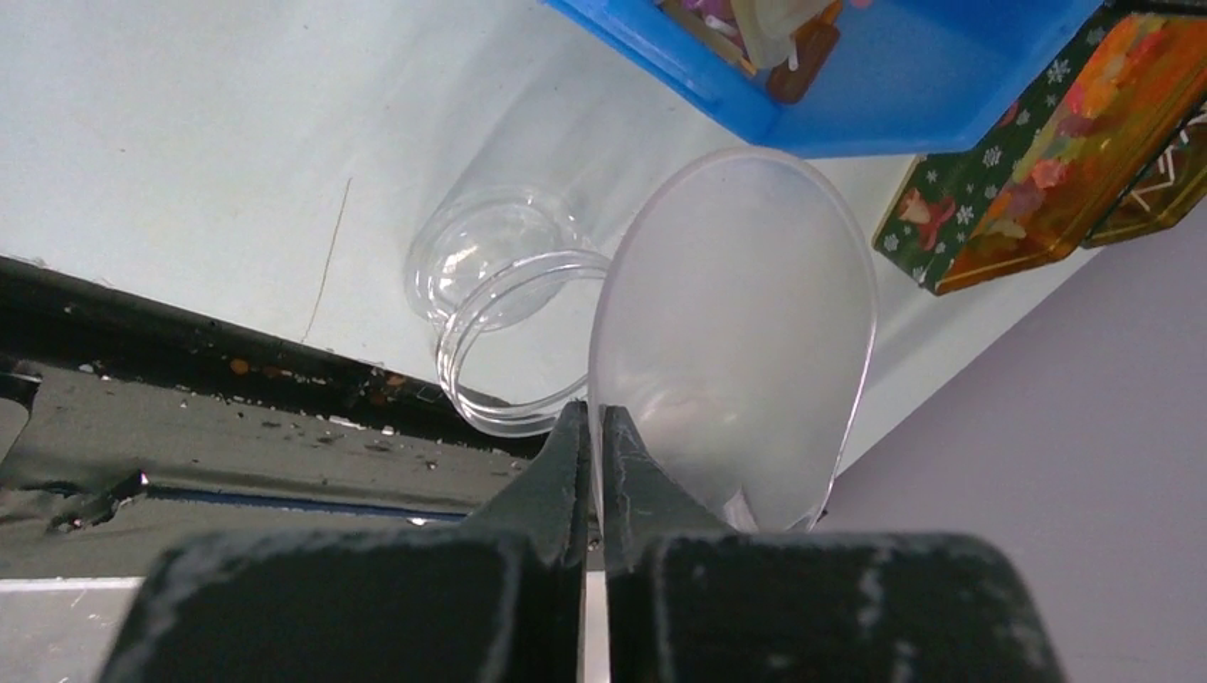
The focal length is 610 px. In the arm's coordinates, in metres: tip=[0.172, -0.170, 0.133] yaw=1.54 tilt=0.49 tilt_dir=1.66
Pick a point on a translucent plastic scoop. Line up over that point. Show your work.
Translucent plastic scoop: pixel (733, 327)
Where the gripper would land: (436, 165)
Offset right in the picture ≈ 0.042 m
Offset up in the picture ≈ 0.007 m, ignoring height (the point only appears below the landing spot because of the viewpoint)
Picture right, in the arm's axes = (cos(yaw), sin(yaw)) = (cos(1.54), sin(1.54)) = (0.031, 1.000)
Picture up, in the arm's axes = (-sin(yaw), cos(yaw)) = (-1.000, 0.031)
Move = offset right × picture right + offset up × picture up = 0.042 × (0.031, 1.000) + 0.007 × (-1.000, 0.031) = (-0.006, 0.042) m
Target = tip + move = (0.172, -0.170) + (-0.006, 0.042) = (0.166, -0.128) m
Length of the move = √((-0.006)² + 0.042²) = 0.042 m
Lined up already (within 0.02 m)? 0.042 ≥ 0.02, so no
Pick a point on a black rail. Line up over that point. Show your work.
Black rail: pixel (212, 427)
Where the gripper would land: (436, 165)
Offset right in the picture ≈ -0.115 m
Offset up in the picture ≈ -0.090 m
Picture right, in the arm's axes = (cos(yaw), sin(yaw)) = (cos(1.54), sin(1.54)) = (0.031, 1.000)
Picture up, in the arm's axes = (-sin(yaw), cos(yaw)) = (-1.000, 0.031)
Move = offset right × picture right + offset up × picture up = -0.115 × (0.031, 1.000) + (-0.090) × (-1.000, 0.031) = (0.086, -0.118) m
Target = tip + move = (0.172, -0.170) + (0.086, -0.118) = (0.258, -0.288) m
Length of the move = √(0.086² + (-0.118)²) = 0.146 m
Lined up already (within 0.02 m)? 0.146 ≥ 0.02, so no
